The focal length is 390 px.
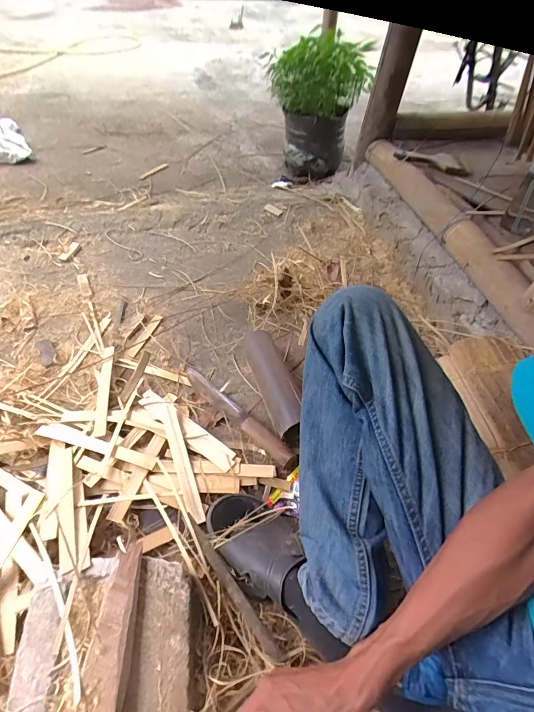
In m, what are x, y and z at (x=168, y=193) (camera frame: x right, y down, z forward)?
(-0.335, -0.553, 1.333)

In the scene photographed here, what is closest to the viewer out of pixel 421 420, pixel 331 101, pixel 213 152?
pixel 421 420

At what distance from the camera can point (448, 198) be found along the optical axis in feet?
3.316

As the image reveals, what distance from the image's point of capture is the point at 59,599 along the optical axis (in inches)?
19.04

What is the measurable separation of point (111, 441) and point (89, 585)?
24.1 centimetres

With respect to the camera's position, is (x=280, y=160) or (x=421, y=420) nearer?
(x=421, y=420)

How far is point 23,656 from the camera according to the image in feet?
1.477

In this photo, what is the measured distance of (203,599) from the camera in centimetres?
52.9

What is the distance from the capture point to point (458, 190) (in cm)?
104.1

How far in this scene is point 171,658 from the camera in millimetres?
457

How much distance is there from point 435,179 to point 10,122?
1600 mm

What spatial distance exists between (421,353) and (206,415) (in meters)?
0.450

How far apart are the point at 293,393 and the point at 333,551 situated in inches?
12.19

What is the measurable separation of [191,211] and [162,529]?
3.053ft

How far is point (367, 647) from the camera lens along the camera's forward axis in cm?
36.0

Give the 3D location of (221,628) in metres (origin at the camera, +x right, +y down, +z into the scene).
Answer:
(-0.059, 0.357, 0.512)

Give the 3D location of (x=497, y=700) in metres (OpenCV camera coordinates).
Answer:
(0.193, 0.289, 0.328)

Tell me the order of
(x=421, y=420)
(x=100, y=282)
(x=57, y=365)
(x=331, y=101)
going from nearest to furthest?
(x=421, y=420), (x=57, y=365), (x=100, y=282), (x=331, y=101)

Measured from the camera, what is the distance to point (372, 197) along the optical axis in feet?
3.956

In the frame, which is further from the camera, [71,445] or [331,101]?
[331,101]

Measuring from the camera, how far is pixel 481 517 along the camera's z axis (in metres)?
0.350

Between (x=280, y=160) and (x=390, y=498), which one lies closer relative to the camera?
(x=390, y=498)

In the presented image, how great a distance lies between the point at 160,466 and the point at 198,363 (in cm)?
26.3
